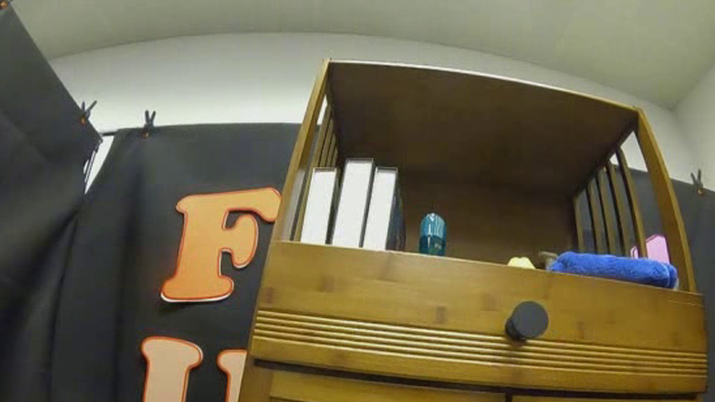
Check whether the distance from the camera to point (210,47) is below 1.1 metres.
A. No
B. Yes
A. No
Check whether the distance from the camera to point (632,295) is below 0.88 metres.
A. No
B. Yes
B. Yes
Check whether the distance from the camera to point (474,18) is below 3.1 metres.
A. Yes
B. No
A. Yes
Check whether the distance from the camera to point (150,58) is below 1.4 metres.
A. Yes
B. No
B. No
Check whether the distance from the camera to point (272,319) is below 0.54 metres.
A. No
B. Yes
B. Yes
